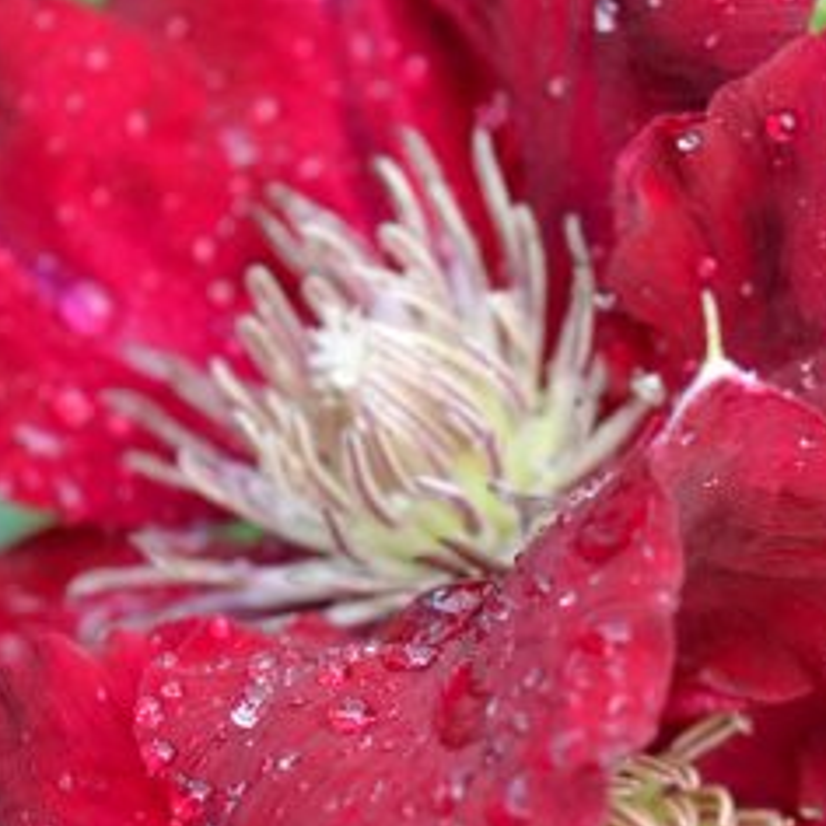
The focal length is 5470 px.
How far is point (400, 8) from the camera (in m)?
0.422
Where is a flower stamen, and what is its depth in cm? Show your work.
Location: (386, 407)
Endpoints: (141, 600), (579, 236)
Size in pixels = sqrt((579 - 141)^2 + (600 - 236)^2) = 570 px
Actual size: about 4.3 cm
Distance from the camera = focal length * actual size / size in pixels = 5470 * 4.3 / 570 = 41.3 cm
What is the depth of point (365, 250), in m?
0.421
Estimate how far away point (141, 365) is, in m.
0.415
